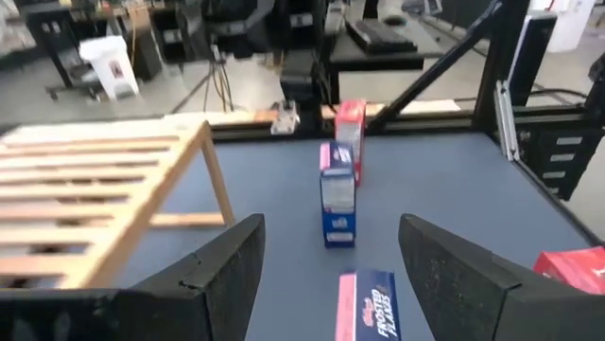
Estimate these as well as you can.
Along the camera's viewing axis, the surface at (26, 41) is 464.2 centimeters out.
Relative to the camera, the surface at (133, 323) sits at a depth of 3.9 centimeters.
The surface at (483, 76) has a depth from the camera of 58.6 centimeters.
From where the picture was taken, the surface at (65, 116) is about 317.2 centimeters away.
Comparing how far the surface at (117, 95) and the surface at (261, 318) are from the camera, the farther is the surface at (117, 95).
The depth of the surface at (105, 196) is 26.1 centimeters.
